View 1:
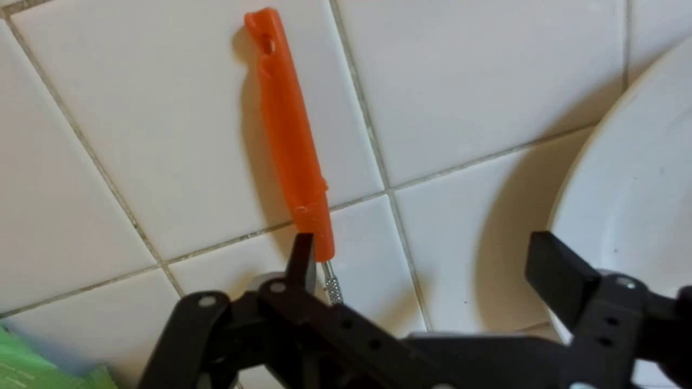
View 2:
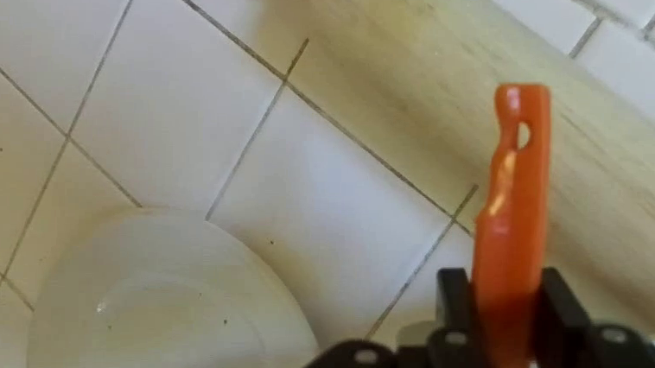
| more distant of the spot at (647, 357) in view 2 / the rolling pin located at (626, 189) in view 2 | rolling pin located at (626, 189) in view 2 |
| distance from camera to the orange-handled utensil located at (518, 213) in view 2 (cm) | 15.1 |
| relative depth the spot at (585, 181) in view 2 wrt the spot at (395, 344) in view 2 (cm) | -9.7 |
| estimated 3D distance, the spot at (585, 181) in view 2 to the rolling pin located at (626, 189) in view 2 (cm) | 1.3 |
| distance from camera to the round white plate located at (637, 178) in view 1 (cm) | 17.1 |
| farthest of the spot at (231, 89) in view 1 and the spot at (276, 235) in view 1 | spot at (276, 235) in view 1 |
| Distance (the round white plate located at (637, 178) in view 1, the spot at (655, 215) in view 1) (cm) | 2.8 |
